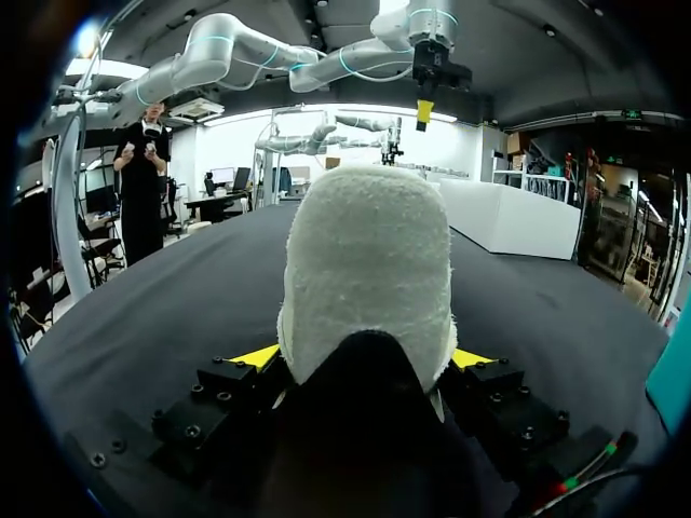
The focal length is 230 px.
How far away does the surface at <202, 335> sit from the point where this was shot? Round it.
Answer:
Roughly 15 centimetres from the viewpoint.
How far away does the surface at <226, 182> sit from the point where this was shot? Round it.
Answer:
Roughly 437 centimetres from the viewpoint.
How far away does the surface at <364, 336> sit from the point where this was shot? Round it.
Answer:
Roughly 7 centimetres from the viewpoint.
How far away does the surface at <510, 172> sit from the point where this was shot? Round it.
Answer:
Roughly 342 centimetres from the viewpoint.
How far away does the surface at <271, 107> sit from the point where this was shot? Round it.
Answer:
Roughly 369 centimetres from the viewpoint.
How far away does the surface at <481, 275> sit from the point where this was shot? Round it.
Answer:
Roughly 30 centimetres from the viewpoint.
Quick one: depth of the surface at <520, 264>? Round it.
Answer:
It's 35 centimetres away.
